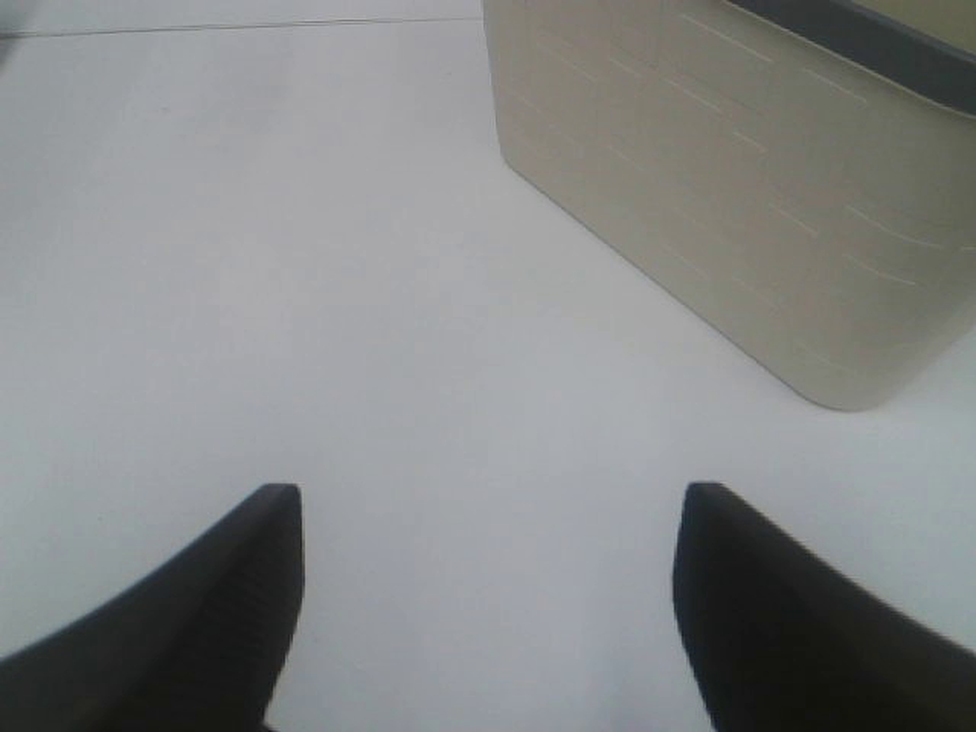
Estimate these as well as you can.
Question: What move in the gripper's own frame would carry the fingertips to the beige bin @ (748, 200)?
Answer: right: 5.0 inches, then up: 0.2 inches, then forward: 10.0 inches

